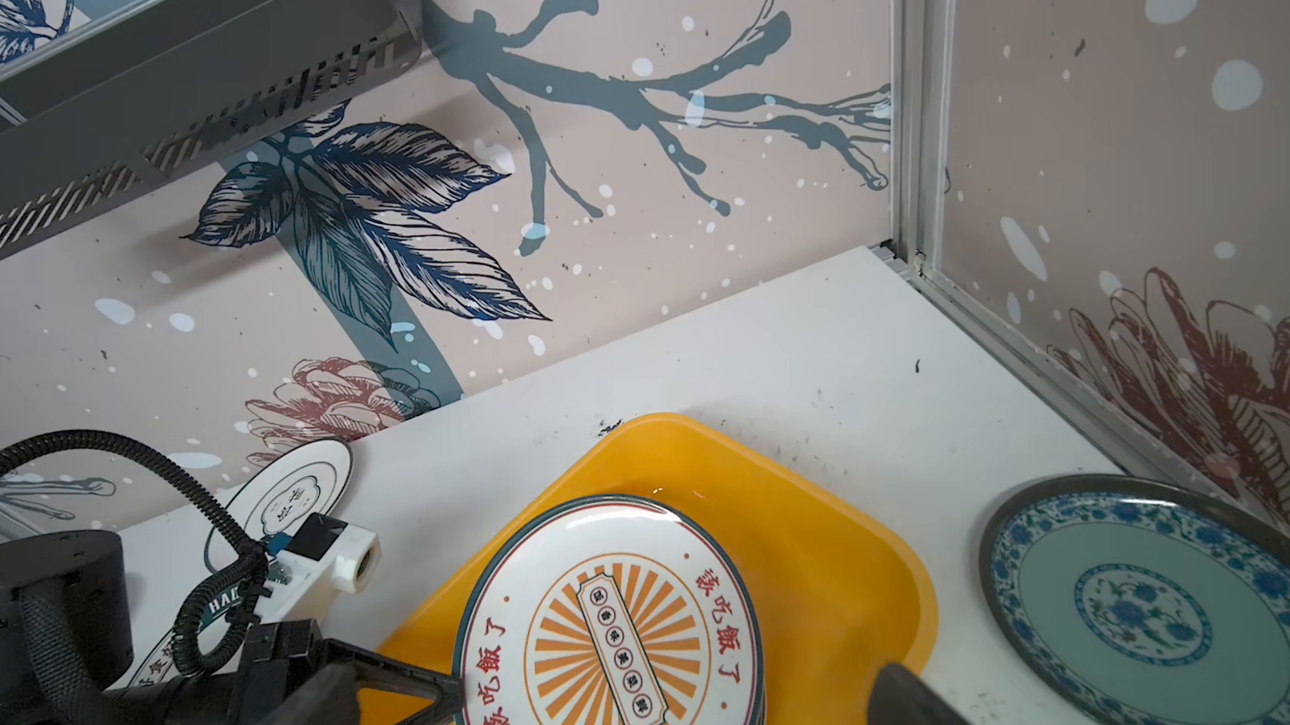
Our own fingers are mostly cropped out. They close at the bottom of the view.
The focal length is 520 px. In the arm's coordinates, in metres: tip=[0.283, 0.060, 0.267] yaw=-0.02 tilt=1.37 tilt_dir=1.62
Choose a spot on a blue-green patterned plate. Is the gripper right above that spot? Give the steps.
Blue-green patterned plate: at (1158, 604)
Going straight down, the gripper lands: below the image
Error right in the image: about 0.227 m
Error up in the image: about 0.115 m
Image right, in the arm's axes = (cos(yaw), sin(yaw)) = (cos(-0.02), sin(-0.02)) = (1.000, -0.020)
Image up, in the arm's axes = (-sin(yaw), cos(yaw)) = (0.020, 1.000)
Move = error right * image right + error up * image up = 0.227 * (1.000, -0.020) + 0.115 * (0.020, 1.000) = (0.229, 0.110) m
New position = tip + move = (0.283, 0.060) + (0.229, 0.110) = (0.512, 0.170) m
Distance to move = sqrt(0.229^2 + 0.110^2) = 0.254 m
Lined up (within 0.02 m)? 0.254 >= 0.02, so no
